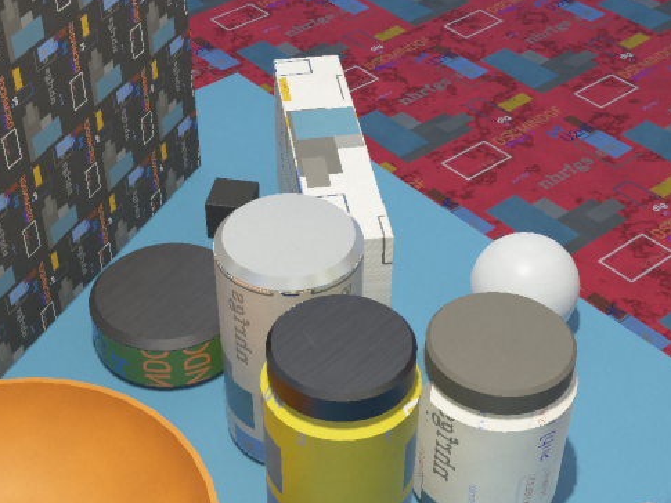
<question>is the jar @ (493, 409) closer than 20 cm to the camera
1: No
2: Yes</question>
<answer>1</answer>
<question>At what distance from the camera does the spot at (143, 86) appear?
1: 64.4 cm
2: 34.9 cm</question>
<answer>1</answer>
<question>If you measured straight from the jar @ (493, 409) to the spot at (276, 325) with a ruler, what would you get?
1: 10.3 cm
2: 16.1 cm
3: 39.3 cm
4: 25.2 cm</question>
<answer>1</answer>
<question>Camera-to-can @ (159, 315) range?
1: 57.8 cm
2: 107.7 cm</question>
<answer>1</answer>
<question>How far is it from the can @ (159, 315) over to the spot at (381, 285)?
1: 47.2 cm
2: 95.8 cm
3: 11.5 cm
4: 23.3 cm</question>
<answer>3</answer>
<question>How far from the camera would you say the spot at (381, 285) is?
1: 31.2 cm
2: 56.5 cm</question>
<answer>2</answer>
